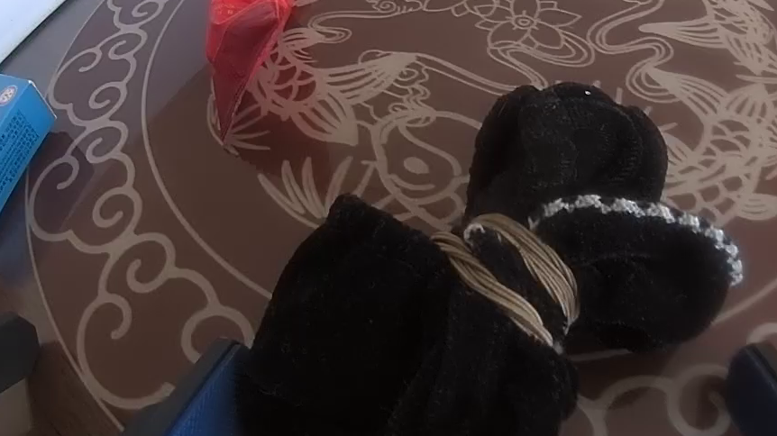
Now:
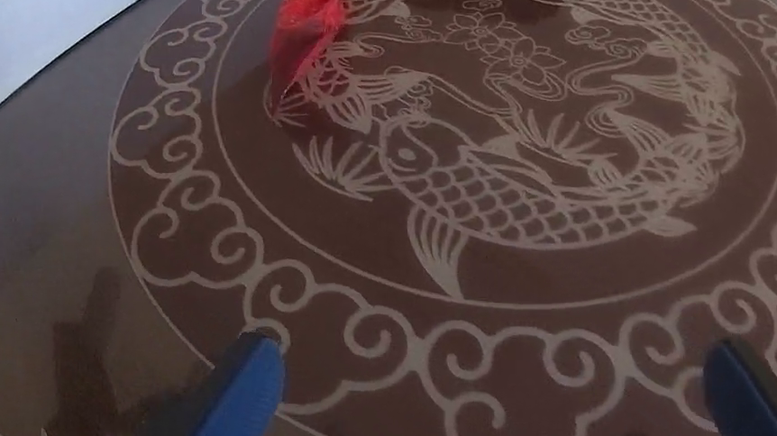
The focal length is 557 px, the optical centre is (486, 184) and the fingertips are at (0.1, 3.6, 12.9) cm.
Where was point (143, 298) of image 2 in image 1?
[111, 427]
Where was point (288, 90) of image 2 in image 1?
[239, 103]
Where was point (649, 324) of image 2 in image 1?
[775, 337]
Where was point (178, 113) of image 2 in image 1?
[102, 158]
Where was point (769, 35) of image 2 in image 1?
out of view
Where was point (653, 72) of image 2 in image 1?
[682, 17]
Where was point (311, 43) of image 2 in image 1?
[259, 36]
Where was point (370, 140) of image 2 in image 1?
[361, 154]
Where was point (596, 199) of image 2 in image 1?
[671, 186]
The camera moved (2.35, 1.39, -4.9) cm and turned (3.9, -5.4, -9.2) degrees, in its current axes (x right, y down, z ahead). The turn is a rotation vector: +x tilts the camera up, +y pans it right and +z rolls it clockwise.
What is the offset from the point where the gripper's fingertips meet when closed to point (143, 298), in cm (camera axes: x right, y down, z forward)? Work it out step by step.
In image 1: (111, 427)
Lens distortion: too large to triangulate
Depth by eye ≈ 15.4 cm
Right of the camera ≈ -11.2 cm
Down from the camera ≈ 3.7 cm
Offset = (right, down, depth) - fingertips = (-11.2, 3.7, 15.4) - (0.1, 3.6, 12.9) = (-11.3, 0.1, 2.5) cm
Between the fingers? no
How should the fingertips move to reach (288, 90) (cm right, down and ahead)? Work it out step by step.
In image 1: (239, 103)
Lens distortion: too large to triangulate
Depth by eye ≈ 20.3 cm
Right of the camera ≈ -7.6 cm
Down from the camera ≈ -3.6 cm
Offset = (right, down, depth) - fingertips = (-7.6, -3.6, 20.3) - (0.1, 3.6, 12.9) = (-7.7, -7.2, 7.4) cm
Between the fingers? no
